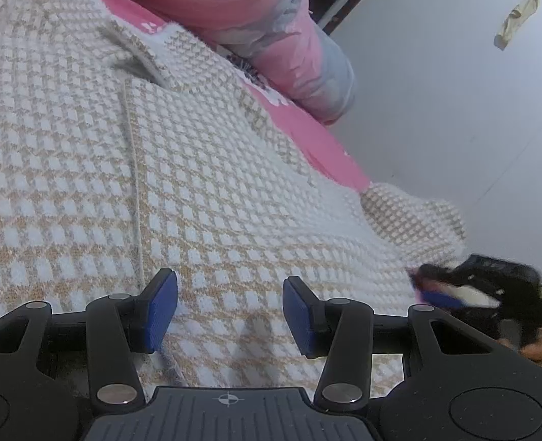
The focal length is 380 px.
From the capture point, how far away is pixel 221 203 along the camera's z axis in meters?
0.218

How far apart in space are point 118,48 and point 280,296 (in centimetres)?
24.8

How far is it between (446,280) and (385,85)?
1541mm

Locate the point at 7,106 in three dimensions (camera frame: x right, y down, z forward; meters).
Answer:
(-0.127, -0.054, 0.146)

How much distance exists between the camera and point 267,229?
228 mm

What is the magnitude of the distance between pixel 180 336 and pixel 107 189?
7.8cm

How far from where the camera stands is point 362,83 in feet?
5.777

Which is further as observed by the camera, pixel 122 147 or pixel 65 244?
pixel 122 147

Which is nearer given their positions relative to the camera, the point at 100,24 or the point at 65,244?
the point at 65,244

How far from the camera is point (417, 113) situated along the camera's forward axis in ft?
5.067

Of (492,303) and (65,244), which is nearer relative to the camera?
(65,244)

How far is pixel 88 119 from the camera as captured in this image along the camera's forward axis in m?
0.194

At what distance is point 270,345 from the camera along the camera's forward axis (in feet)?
0.536

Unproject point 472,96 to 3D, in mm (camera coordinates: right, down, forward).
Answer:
(872, -502, 1391)

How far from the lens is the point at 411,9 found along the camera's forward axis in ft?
5.303

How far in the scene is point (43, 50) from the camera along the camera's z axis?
203 mm

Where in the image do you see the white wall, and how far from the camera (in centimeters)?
(482, 103), 135.8 centimeters

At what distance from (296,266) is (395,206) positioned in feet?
1.287
